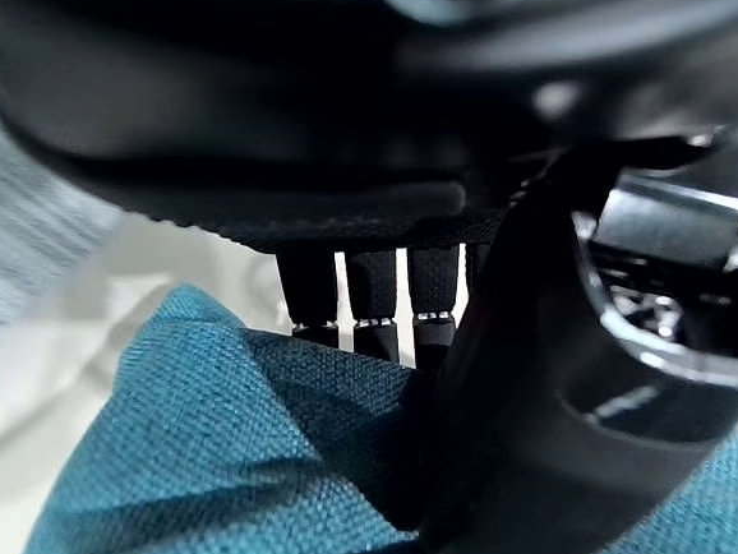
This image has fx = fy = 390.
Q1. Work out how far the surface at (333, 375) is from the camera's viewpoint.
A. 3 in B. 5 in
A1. A. 3 in

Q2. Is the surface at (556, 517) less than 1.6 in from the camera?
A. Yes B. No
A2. B. No

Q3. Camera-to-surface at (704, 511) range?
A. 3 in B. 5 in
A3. A. 3 in

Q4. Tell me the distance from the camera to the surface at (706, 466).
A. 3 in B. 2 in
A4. A. 3 in

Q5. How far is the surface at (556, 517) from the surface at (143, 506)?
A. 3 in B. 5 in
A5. A. 3 in

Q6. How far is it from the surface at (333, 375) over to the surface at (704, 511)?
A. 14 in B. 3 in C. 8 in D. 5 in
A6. B. 3 in

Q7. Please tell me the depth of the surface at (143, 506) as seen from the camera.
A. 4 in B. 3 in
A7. B. 3 in

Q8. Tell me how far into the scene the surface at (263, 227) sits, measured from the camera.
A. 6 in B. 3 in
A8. B. 3 in

